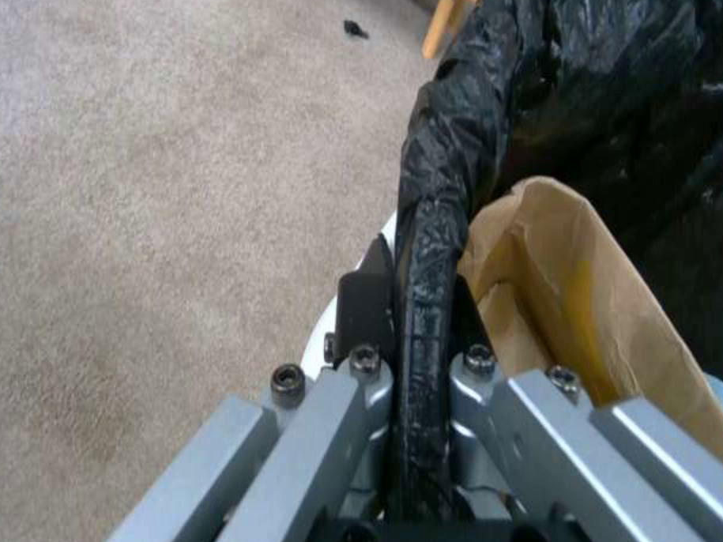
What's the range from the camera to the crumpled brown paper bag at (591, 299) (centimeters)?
15.1 cm
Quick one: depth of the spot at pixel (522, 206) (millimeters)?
157 mm
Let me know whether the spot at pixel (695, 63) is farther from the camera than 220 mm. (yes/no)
No
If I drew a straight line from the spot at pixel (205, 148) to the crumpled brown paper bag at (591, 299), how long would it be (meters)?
0.569 m
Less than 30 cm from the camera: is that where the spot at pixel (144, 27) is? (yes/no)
No
